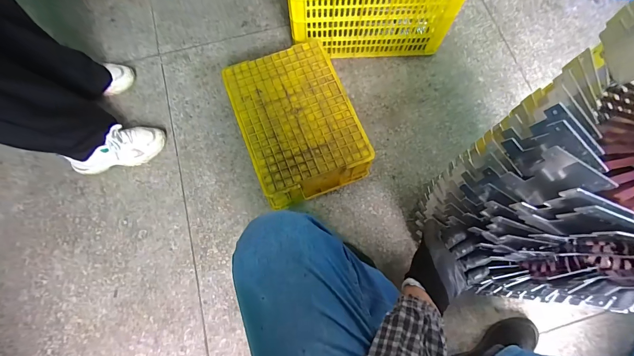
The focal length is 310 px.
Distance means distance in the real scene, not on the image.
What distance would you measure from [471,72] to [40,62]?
42.07 inches

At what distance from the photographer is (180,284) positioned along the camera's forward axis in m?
0.745

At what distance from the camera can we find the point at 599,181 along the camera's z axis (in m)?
0.322

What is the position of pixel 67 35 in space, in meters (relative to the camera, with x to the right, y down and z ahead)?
(-0.692, -0.394, 0.846)

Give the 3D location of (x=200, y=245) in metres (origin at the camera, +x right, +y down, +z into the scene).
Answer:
(-0.295, 0.172, 0.775)

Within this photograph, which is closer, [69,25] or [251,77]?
[251,77]

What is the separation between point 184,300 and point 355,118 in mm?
606

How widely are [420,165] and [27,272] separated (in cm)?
98.6

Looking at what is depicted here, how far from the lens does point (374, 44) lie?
0.875 metres

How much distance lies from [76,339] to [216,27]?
871 mm

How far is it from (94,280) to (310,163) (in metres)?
0.587

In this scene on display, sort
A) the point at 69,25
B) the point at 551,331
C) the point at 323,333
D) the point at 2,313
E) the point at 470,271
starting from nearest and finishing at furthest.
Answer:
the point at 323,333 → the point at 470,271 → the point at 2,313 → the point at 551,331 → the point at 69,25

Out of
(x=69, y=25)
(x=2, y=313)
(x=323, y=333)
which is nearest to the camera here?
(x=323, y=333)

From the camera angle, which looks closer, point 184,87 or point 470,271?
point 470,271

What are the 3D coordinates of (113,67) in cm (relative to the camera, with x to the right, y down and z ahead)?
(-54.1, -29.4, 81.0)

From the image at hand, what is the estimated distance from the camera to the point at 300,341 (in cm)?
33.7

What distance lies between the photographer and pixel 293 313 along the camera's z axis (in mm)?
343

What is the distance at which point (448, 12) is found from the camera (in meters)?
0.770

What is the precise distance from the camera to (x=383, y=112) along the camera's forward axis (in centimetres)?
89.1

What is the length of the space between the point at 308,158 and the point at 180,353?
20.97 inches

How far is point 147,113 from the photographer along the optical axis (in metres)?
0.821

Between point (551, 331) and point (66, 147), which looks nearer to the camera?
point (66, 147)

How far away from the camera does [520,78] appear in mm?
906
